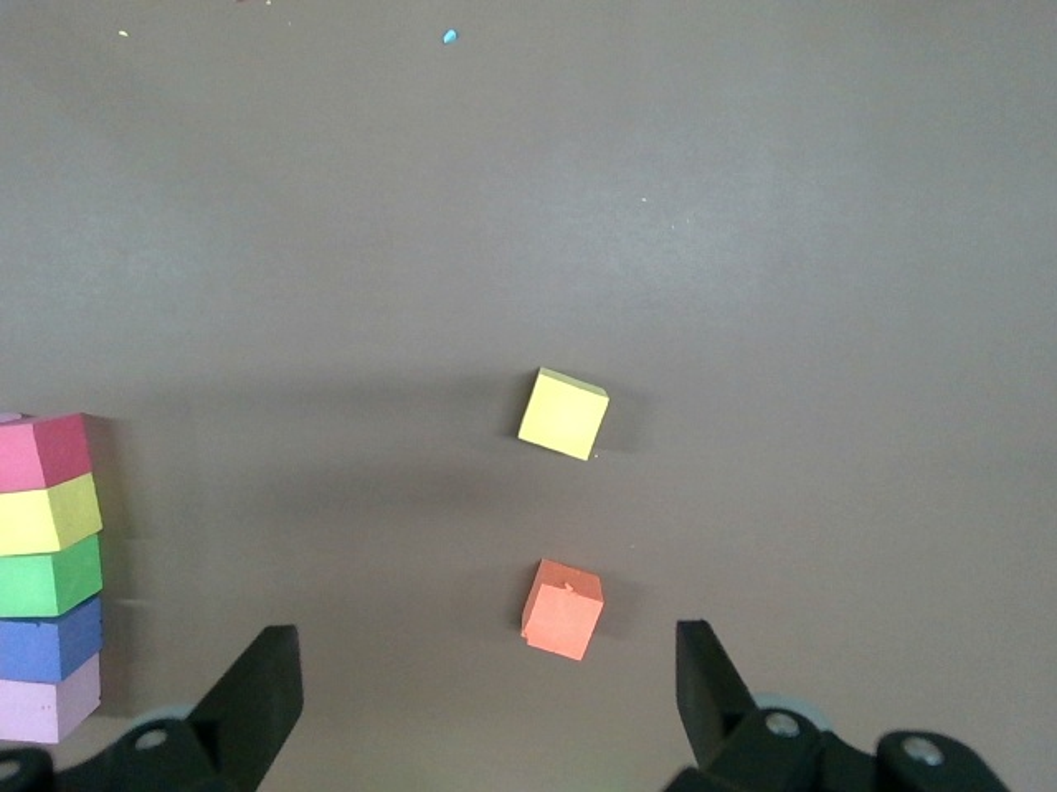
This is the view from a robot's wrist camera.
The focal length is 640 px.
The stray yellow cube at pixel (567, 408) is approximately 2.5 in in width.
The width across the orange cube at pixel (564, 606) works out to 2.5 in.
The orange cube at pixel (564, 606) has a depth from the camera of 22.5 in.
